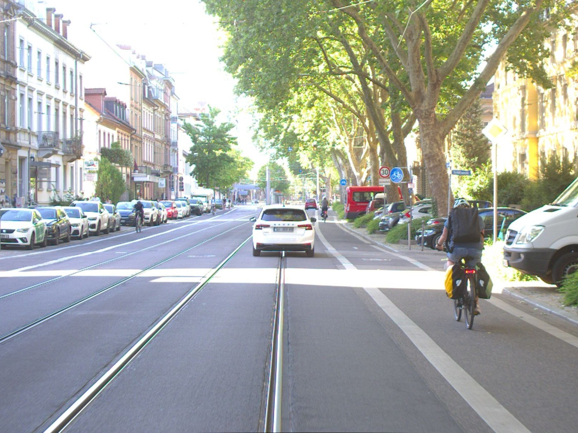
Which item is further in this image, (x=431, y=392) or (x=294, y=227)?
(x=294, y=227)

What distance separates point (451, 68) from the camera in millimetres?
47212

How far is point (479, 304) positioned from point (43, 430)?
7959 millimetres

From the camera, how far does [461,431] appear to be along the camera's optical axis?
8676 mm

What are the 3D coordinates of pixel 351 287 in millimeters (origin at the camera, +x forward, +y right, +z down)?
(22461, 1139, 1271)

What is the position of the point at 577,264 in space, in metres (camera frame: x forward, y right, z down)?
(20.17, 4.70, 0.78)

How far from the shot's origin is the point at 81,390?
1010cm

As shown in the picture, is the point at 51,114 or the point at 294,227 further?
the point at 51,114

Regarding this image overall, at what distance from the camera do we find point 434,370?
11811mm

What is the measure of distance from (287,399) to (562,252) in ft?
37.5

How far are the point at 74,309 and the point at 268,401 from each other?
8778 millimetres

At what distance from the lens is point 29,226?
43254 millimetres

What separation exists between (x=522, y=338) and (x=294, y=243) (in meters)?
18.6

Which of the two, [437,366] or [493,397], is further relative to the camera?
[437,366]

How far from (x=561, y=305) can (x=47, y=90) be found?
201ft

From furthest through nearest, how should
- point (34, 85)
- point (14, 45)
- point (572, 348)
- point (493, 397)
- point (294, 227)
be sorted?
point (34, 85), point (14, 45), point (294, 227), point (572, 348), point (493, 397)

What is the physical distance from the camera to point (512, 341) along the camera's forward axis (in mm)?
14437

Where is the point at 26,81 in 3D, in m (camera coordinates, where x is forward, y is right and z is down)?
(68.91, -14.58, -7.45)

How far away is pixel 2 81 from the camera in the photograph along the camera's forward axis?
64.2m

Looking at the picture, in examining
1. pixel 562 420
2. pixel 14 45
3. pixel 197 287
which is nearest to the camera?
pixel 562 420

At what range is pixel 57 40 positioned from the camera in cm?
7962

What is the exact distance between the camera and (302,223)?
33256 millimetres

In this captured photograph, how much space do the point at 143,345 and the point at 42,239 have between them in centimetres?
3108
